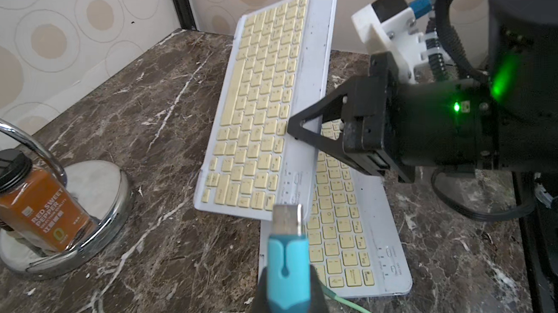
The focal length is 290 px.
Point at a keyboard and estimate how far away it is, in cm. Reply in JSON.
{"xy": [256, 173], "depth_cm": 27.3}
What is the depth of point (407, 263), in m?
0.283
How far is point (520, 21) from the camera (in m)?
0.106
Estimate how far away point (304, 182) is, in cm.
24.4
